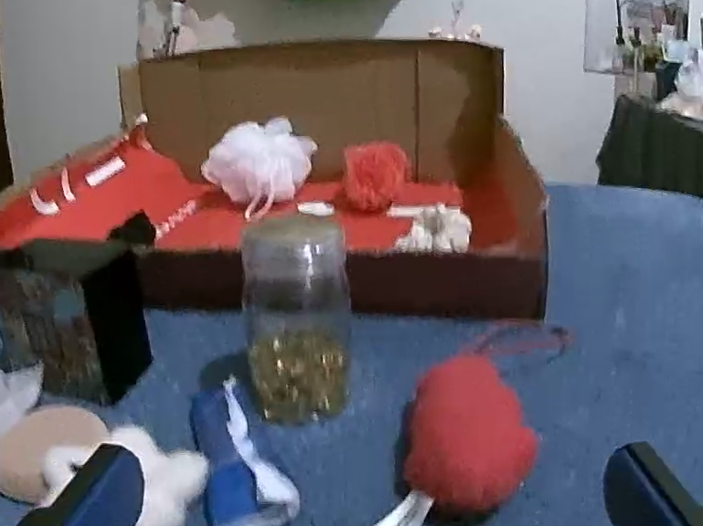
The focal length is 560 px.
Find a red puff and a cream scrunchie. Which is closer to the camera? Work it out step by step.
Red puff: pixel (376, 173), depth ≈ 44.2 cm
Cream scrunchie: pixel (437, 230), depth ≈ 32.5 cm
Depths: 32.5 < 44.2
Closer to the camera: cream scrunchie
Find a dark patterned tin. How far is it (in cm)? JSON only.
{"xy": [69, 317], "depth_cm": 21.4}
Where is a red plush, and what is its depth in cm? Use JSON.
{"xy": [467, 447], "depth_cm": 17.1}
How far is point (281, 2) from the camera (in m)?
1.286
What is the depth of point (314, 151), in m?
0.522
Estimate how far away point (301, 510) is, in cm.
17.9
